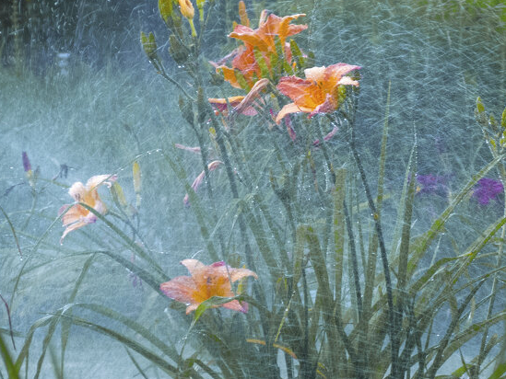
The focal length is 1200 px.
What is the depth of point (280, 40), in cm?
144.1
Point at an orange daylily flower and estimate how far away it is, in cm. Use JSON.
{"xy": [206, 284], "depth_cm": 138.6}
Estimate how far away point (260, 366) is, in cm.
140.4
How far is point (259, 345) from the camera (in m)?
1.42
